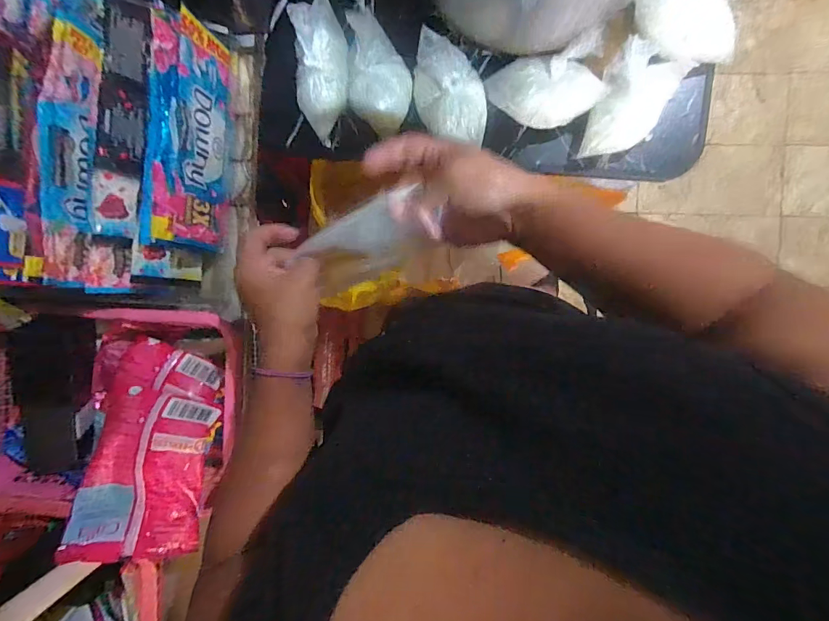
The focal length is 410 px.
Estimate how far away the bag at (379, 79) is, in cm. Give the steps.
Opposite edges: (374, 16), (379, 136)
Actual size ≈ 14.5 cm
Size in the image = √((379 − 374)² + (136 − 16)²) = 120 px
Depth = focal length × actual size / size in the image = 410 × 14.5 / 120 = 49.5 cm
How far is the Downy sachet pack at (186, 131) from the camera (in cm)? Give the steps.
Opposite edges: (186, 9), (171, 246)
Actual size ≈ 25.8 cm
Size in the image = √((186 − 171)² + (246 − 9)²) = 237 px
Depth = focal length × actual size / size in the image = 410 × 25.8 / 237 = 44.6 cm
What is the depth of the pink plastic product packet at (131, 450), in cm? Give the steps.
Opposite edges: (167, 343), (101, 563)
Actual size ≈ 24.0 cm
Size in the image = √((167 − 101)² + (563 − 343)²) = 230 px
Depth = focal length × actual size / size in the image = 410 × 24.0 / 230 = 42.8 cm
